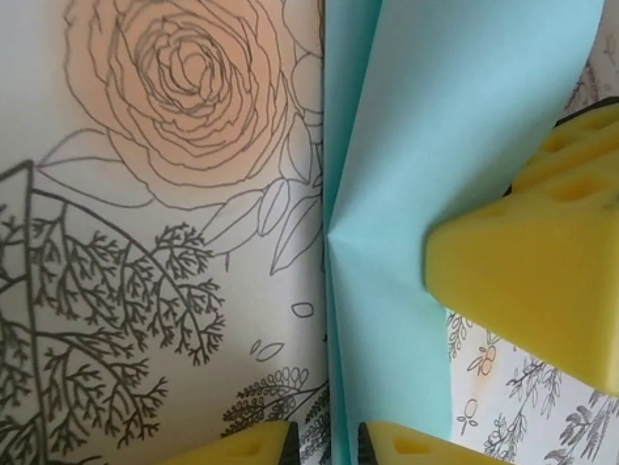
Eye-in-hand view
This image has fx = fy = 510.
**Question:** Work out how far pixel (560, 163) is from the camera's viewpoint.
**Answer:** 107 mm

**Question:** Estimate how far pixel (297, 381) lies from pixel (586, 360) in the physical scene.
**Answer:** 52 mm

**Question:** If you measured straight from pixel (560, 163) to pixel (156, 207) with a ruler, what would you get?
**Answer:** 82 mm

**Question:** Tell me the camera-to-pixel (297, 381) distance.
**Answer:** 98 mm

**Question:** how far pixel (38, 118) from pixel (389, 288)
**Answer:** 67 mm

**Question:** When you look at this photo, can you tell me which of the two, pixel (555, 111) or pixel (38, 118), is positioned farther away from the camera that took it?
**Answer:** pixel (555, 111)

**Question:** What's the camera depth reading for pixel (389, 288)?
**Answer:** 102 mm

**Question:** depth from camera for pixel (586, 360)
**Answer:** 85 mm

